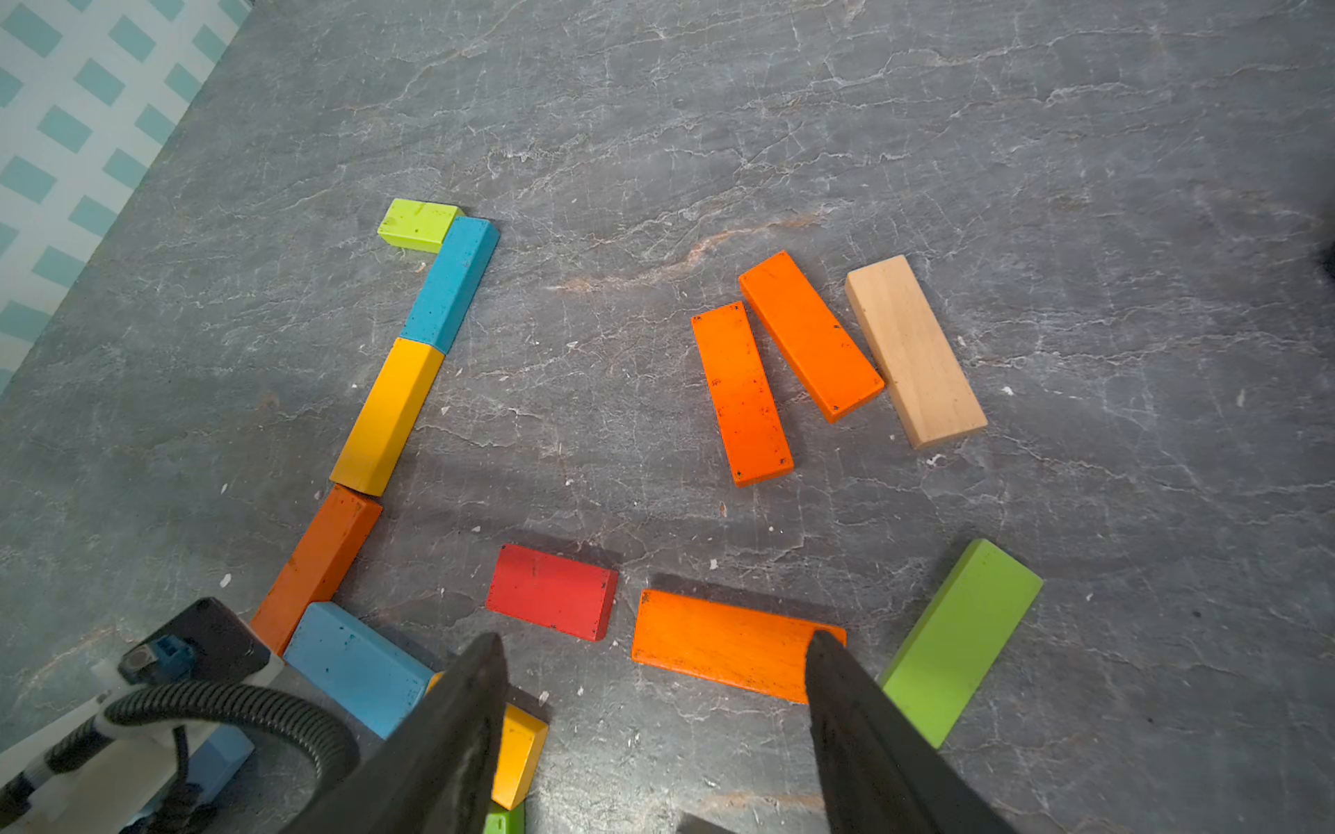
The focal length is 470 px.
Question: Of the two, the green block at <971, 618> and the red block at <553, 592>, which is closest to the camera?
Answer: green block

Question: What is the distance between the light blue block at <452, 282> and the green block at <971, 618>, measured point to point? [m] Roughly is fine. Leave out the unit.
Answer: 0.33

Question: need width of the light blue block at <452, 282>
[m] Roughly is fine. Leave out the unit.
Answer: 0.03

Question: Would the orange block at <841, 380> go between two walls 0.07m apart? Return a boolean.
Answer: true

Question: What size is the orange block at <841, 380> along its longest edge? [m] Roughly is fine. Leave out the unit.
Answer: 0.09

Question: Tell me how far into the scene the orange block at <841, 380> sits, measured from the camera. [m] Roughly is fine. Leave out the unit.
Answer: 0.23

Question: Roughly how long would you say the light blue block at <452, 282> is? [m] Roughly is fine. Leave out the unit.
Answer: 0.09

